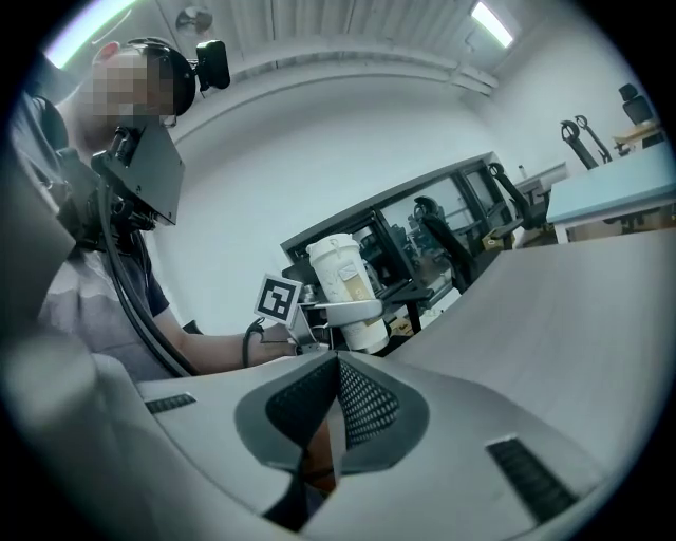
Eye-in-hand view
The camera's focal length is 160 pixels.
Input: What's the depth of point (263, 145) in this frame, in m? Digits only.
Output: 1.10
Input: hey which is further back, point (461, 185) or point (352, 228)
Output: point (461, 185)
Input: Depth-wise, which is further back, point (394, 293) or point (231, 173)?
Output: point (394, 293)
